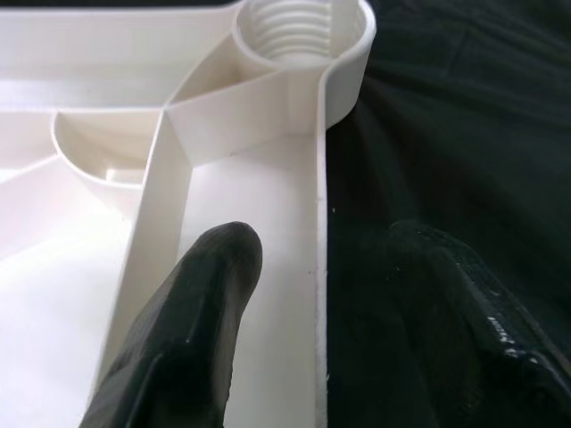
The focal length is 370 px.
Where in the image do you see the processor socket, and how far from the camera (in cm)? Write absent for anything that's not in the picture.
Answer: absent
What is the distance between the camera and the point at 545,237 (cm)? Number only.
Answer: 15.0
The point at 37,235 is how far from the camera (cm)? Number only.
Answer: 15.4
